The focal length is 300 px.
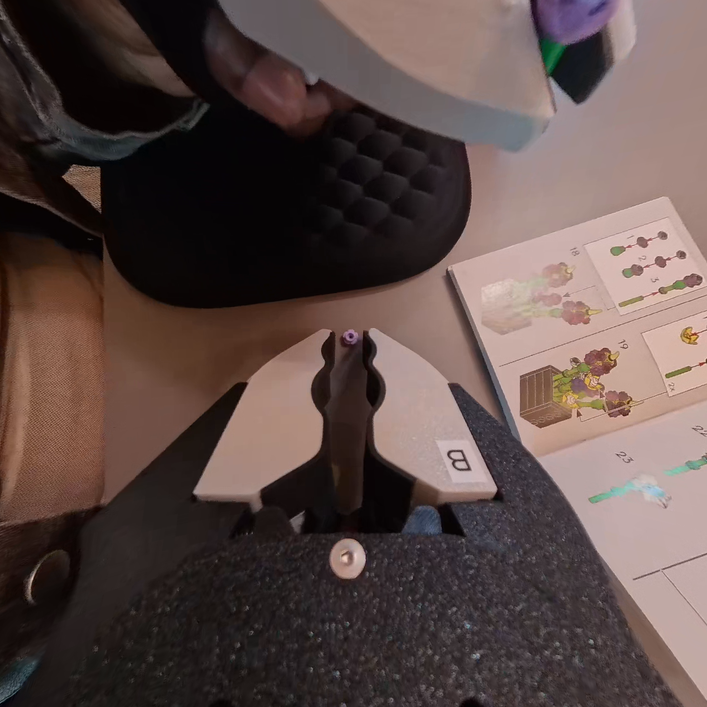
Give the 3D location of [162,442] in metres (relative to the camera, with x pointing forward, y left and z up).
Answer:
(0.146, 0.093, -0.043)

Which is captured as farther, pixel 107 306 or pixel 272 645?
pixel 107 306

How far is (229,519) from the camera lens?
0.059 meters

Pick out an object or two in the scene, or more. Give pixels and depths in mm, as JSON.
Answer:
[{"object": "bench", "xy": [598, 167], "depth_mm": 158}]

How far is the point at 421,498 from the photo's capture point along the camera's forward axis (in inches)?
2.57

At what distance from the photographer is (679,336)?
0.471 ft

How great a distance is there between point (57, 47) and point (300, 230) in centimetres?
9.4

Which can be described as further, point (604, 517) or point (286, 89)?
point (604, 517)

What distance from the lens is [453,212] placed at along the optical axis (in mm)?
140

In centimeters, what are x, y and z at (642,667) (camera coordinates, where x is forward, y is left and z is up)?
(4.3, -4.1, -4.5)

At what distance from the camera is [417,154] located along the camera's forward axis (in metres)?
0.142

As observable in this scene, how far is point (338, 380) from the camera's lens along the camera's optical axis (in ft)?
0.485

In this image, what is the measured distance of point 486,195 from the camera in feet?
0.519

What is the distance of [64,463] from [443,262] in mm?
215

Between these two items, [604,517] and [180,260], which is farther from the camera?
[180,260]

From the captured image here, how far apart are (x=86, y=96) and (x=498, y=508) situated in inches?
7.38

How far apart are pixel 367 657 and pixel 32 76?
18.6cm

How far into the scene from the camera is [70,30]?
0.097 m
